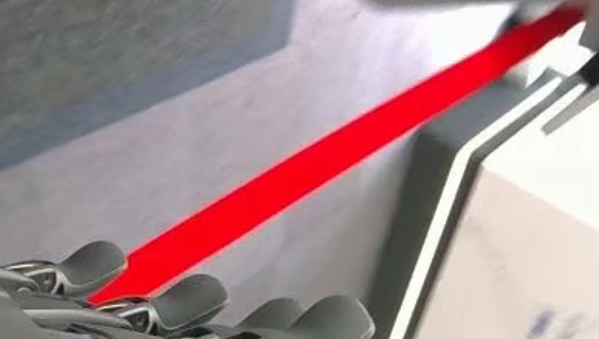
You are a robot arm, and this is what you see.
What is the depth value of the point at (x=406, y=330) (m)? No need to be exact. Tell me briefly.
Relative to the camera, the point at (x=406, y=330) sits at a depth of 3.77 meters.
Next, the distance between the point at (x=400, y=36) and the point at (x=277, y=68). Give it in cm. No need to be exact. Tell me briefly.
The real-world distance between the point at (x=400, y=36) and the point at (x=277, y=68) is approximately 72 centimeters.
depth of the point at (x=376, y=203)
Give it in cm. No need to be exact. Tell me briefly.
The point at (x=376, y=203) sits 336 centimeters from the camera.
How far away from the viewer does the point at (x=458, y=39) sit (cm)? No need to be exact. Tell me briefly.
The depth of the point at (x=458, y=39) is 309 centimeters.
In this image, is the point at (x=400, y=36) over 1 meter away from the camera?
yes
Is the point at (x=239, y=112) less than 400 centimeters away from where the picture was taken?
yes
